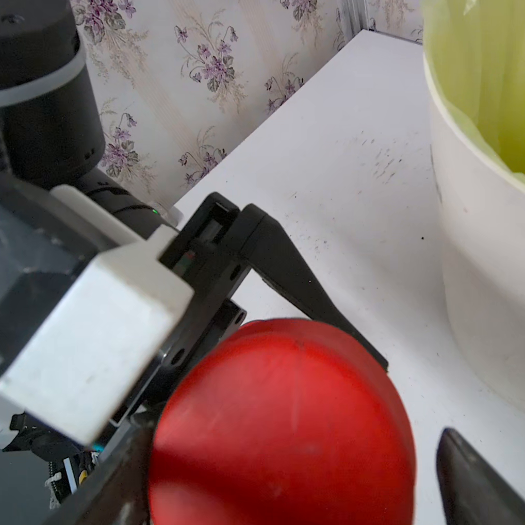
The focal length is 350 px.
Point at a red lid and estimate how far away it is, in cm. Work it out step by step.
Pixel: (281, 467)
Opposite edges: (154, 440), (412, 440)
Size in pixels = 412 - 154 = 258 px
Actual size ≈ 6.3 cm
Distance from the camera = focal length * actual size / size in pixels = 350 * 6.3 / 258 = 8.5 cm
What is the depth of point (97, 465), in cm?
7.9
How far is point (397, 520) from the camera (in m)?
0.082
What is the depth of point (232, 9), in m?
0.606
